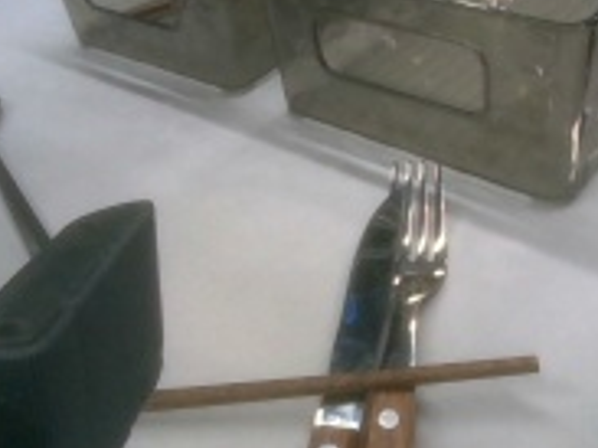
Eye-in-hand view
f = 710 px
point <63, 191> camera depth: 33.2 cm
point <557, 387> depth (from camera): 21.2 cm
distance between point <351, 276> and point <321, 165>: 8.3 cm
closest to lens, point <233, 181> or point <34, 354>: point <34, 354>
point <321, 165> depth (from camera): 31.6 cm
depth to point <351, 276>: 24.6 cm
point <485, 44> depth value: 24.3 cm
